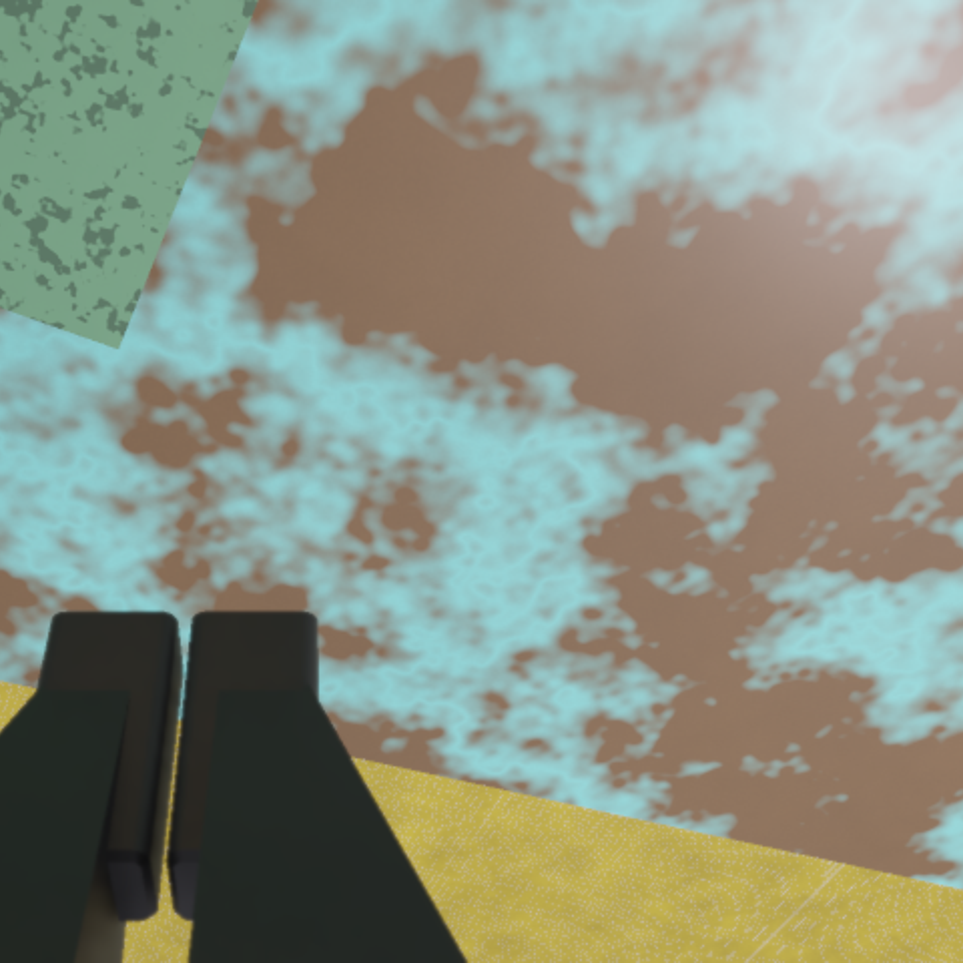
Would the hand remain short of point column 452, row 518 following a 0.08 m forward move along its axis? Yes
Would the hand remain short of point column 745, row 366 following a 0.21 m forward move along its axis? No
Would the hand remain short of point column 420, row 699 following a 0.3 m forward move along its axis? No
